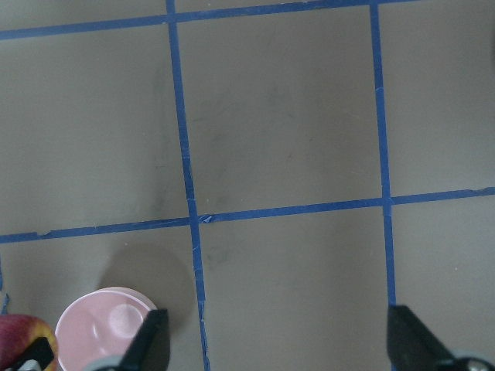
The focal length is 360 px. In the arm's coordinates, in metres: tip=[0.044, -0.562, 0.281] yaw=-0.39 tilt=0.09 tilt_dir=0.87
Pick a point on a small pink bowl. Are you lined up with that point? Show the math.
Small pink bowl: pixel (97, 328)
Where the gripper would land: (255, 230)
Error right in the image ≈ -0.198 m
Error up in the image ≈ -0.119 m
Image right, in the arm's axes = (cos(yaw), sin(yaw)) = (cos(-0.39), sin(-0.39)) = (0.925, -0.380)
Image up, in the arm's axes = (-sin(yaw), cos(yaw)) = (0.380, 0.925)
Move = error right · image right + error up · image up = -0.198 · (0.925, -0.380) + (-0.119) · (0.380, 0.925) = (-0.228, -0.035) m
New position = tip + move = (0.044, -0.562) + (-0.228, -0.035) = (-0.184, -0.597) m
Distance to move = √((-0.228)² + (-0.035)²) = 0.231 m
Lined up (within 0.02 m)? 0.231 ≥ 0.02, so no
